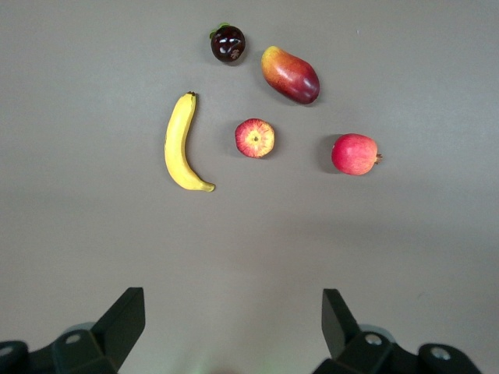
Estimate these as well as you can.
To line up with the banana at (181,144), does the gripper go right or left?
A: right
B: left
B

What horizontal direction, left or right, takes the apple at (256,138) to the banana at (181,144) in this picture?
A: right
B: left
B

